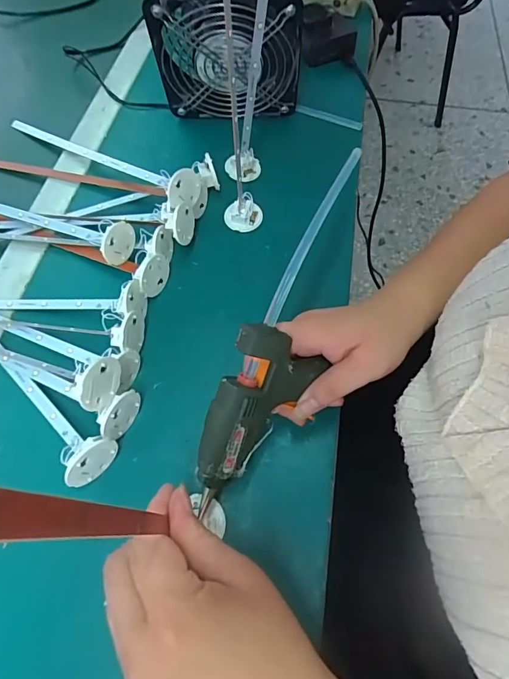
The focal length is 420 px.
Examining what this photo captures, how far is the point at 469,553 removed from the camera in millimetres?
207

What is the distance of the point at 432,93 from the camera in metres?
1.527

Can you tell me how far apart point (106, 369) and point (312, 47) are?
471mm

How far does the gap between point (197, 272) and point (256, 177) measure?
0.439 feet

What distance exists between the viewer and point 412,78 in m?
1.560

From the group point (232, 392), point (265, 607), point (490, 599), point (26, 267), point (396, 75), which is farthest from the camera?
point (396, 75)

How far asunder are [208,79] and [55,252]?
239mm

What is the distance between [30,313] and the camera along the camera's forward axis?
0.386 meters

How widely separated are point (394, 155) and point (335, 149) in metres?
1.073

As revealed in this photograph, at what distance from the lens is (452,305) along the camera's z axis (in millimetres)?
265

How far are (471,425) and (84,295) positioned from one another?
1.091 ft

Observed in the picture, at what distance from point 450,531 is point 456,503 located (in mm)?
14

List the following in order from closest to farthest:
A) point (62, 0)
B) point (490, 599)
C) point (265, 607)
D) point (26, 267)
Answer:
point (490, 599) < point (265, 607) < point (26, 267) < point (62, 0)

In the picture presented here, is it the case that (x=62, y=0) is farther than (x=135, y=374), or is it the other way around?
(x=62, y=0)

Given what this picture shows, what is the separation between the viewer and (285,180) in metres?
0.457

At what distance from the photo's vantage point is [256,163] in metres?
0.448

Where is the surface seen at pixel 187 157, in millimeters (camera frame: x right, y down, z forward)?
(-74, -206, 460)

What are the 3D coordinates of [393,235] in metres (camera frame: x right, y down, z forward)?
(0.438, -0.331, 1.271)

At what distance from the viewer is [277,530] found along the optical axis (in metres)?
0.326

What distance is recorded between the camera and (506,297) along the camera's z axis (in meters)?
0.224

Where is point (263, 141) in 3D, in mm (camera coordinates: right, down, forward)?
(11, -227, 459)

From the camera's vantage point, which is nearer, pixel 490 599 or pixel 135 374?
pixel 490 599
